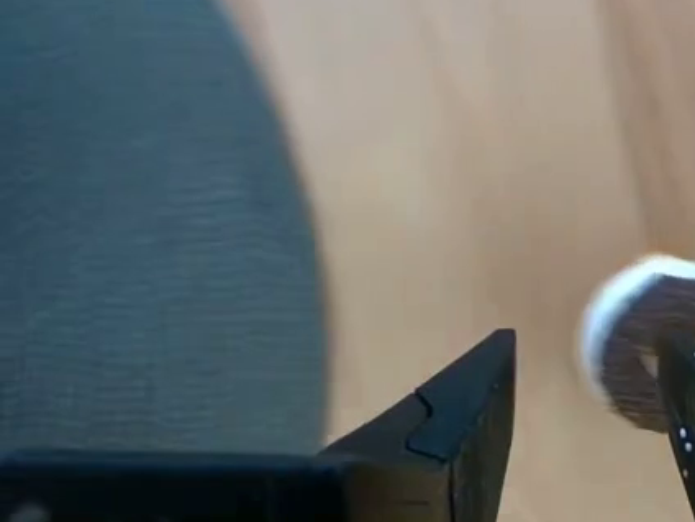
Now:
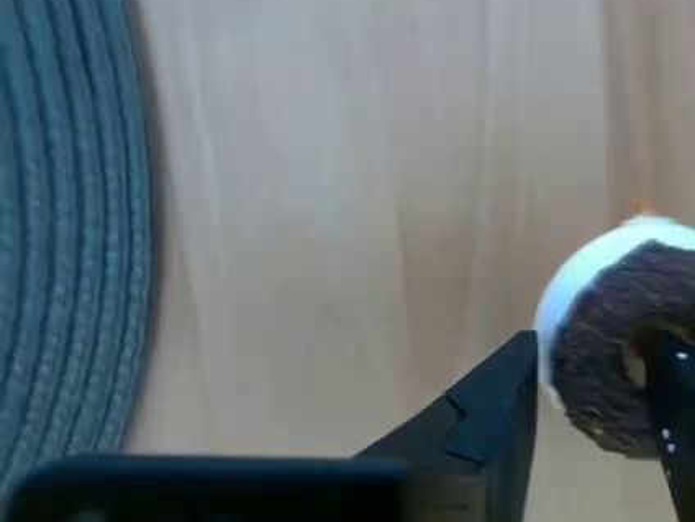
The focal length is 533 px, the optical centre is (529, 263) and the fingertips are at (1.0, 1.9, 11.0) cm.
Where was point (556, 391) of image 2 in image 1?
[602, 386]
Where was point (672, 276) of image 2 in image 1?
[676, 298]
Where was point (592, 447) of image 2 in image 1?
[629, 426]
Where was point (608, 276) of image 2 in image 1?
[629, 301]
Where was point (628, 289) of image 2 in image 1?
[645, 310]
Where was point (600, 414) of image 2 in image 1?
[633, 401]
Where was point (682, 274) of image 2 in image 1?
[683, 297]
